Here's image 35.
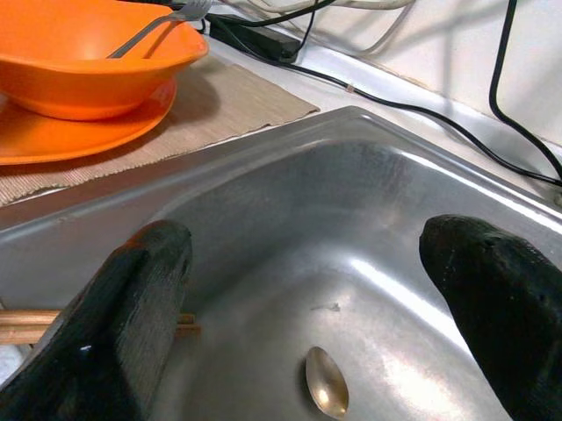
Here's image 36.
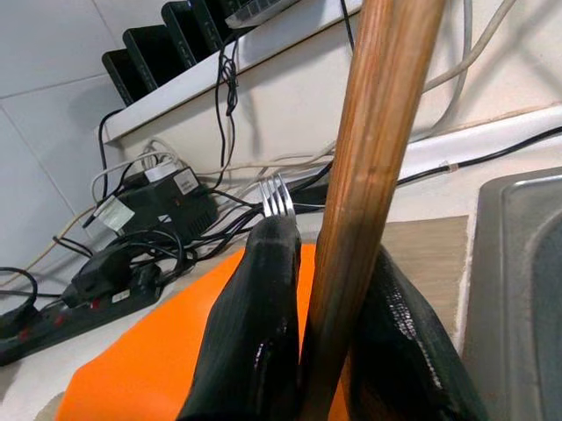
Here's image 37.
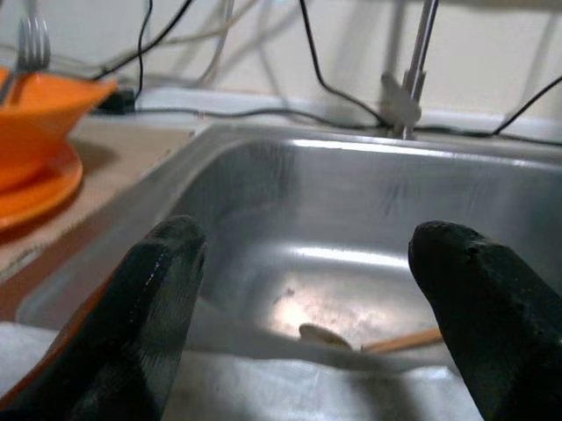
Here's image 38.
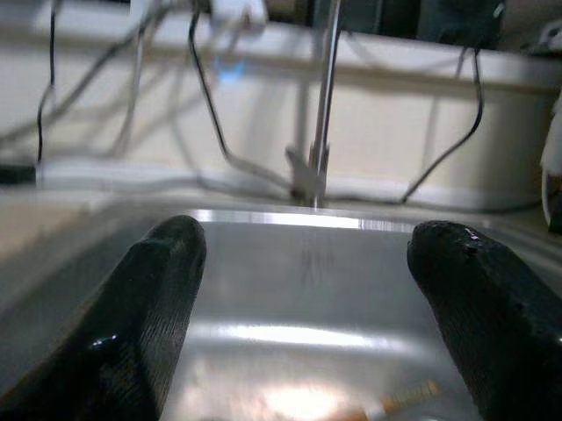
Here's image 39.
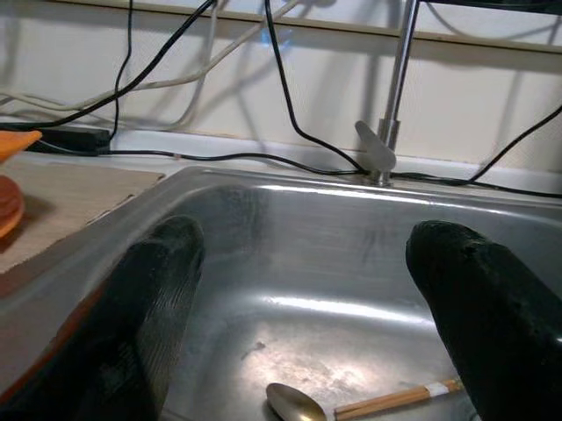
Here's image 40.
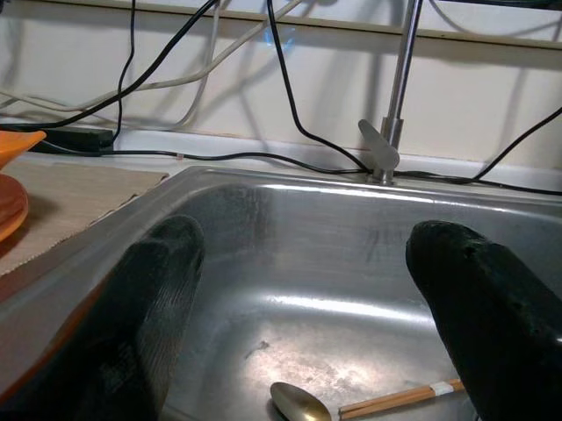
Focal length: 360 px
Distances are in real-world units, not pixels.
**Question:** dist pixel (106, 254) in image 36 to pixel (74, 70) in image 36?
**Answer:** ~48.0 centimetres

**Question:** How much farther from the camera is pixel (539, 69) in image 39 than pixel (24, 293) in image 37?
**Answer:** 36.1 centimetres

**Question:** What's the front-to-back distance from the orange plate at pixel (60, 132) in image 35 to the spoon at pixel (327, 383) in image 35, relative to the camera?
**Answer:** ~10.0 centimetres

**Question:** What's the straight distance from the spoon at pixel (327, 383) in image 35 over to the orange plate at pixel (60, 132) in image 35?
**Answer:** ~31.2 centimetres

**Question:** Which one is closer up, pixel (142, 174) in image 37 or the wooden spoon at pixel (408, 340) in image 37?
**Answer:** pixel (142, 174) in image 37

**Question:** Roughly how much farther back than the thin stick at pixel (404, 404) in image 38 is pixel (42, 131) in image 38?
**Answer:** ~7.3 centimetres

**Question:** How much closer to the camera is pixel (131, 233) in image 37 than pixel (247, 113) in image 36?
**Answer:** 33.7 centimetres

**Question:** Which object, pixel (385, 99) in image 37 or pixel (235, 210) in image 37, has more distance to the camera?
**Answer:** pixel (385, 99) in image 37

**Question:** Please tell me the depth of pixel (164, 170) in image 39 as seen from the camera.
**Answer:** ~46.6 centimetres

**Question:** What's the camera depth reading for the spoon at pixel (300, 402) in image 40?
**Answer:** ~33.4 centimetres

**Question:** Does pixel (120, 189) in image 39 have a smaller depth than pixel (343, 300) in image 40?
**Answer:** yep

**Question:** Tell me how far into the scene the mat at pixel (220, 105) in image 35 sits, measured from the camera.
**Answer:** ~35.8 centimetres

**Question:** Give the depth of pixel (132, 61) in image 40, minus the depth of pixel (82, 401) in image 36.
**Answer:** 30.8 centimetres

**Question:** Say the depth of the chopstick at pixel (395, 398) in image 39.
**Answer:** ~37.3 centimetres

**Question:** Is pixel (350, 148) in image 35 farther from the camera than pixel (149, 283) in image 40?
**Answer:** yep

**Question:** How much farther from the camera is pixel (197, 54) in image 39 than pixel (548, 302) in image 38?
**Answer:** 45.0 centimetres

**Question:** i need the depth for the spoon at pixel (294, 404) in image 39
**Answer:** ~33.4 centimetres

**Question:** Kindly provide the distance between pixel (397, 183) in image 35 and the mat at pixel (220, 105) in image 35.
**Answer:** ~21.2 centimetres

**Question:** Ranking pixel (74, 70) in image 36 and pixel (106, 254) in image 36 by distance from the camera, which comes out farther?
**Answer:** pixel (74, 70) in image 36

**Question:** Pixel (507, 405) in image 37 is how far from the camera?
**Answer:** ~6.5 centimetres

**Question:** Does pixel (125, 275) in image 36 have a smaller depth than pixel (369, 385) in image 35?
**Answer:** nope

